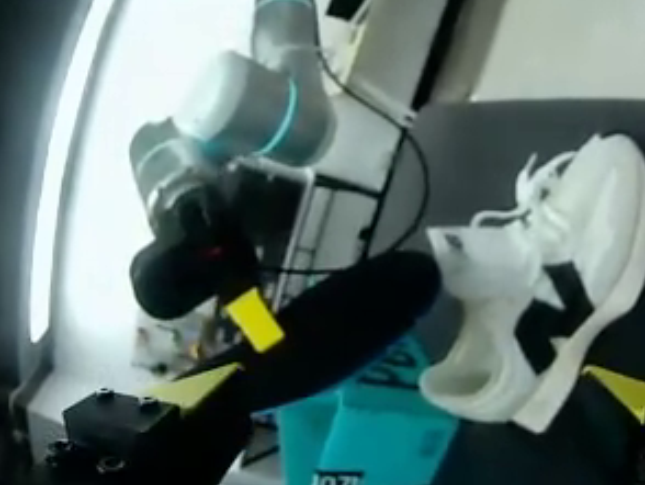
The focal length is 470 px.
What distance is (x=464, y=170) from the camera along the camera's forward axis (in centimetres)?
69.8

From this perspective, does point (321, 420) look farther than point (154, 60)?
No

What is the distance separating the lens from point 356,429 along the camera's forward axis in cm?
50.3

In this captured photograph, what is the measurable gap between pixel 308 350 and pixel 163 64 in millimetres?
3171

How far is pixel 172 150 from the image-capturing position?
0.474 m

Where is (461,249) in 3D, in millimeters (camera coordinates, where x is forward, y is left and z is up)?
(336, -104, -6)

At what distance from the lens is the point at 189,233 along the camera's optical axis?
14.97 inches

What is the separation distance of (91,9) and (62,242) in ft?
5.819

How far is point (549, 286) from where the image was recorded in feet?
1.079

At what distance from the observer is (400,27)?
308.4 cm

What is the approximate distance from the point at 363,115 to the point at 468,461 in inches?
115.18

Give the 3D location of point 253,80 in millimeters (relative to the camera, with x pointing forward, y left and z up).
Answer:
(478, 79, 172)

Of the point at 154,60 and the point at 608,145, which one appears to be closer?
the point at 608,145

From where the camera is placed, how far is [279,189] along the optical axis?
9.603ft

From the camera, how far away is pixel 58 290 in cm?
340.8

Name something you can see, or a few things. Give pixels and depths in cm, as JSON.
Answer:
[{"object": "insole", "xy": [336, 332], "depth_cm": 29.8}, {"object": "shoe", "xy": [556, 264], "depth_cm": 32.8}]

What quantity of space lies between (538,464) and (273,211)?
105.36 inches
